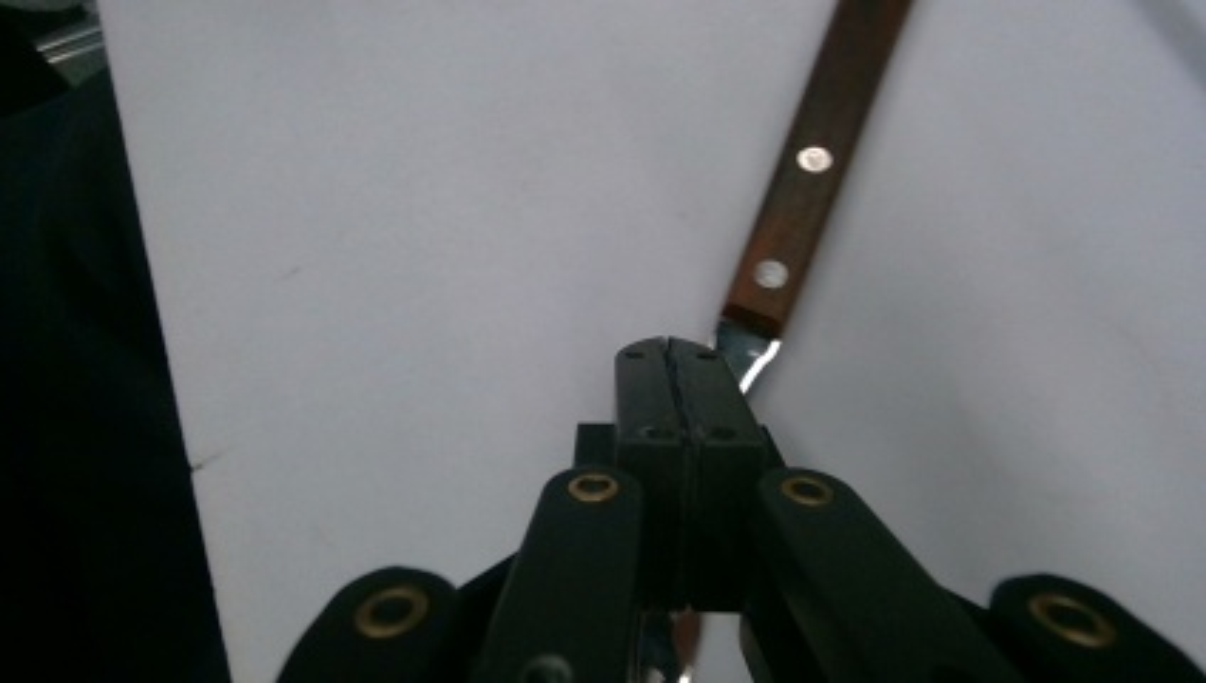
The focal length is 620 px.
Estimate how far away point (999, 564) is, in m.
0.112
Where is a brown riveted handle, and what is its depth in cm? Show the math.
Location: (826, 118)
Endpoints: (782, 148), (844, 171)
Apparent size = √((844 − 782)² + (171 − 148)²) = 66 px
Actual size ≈ 1.3 cm
Distance = focal length × actual size ÷ apparent size = 620 × 1.3 ÷ 66 = 12.2 cm
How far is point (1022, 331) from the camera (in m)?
0.123
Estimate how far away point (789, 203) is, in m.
0.123
